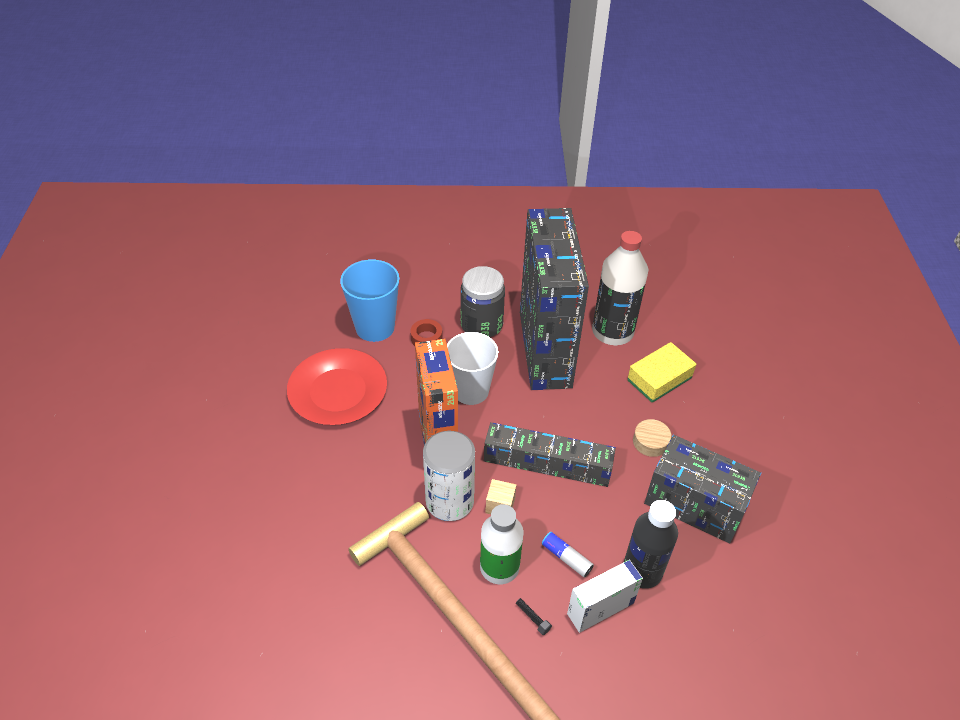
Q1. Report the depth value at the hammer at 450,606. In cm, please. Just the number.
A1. 102.7

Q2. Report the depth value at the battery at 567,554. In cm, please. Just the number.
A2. 108.2

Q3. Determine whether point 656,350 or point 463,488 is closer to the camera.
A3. point 463,488

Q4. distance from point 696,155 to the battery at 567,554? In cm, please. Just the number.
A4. 225.2

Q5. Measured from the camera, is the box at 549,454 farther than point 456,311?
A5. nope

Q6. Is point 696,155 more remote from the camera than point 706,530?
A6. yep

